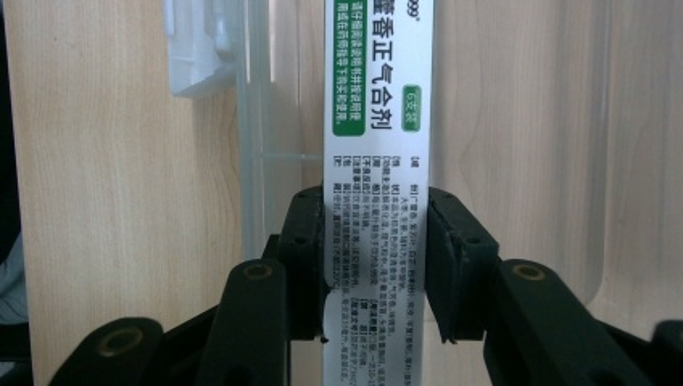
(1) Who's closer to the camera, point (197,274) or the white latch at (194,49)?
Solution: the white latch at (194,49)
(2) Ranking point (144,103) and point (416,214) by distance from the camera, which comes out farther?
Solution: point (144,103)
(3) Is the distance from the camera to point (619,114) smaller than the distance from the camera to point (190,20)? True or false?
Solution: false
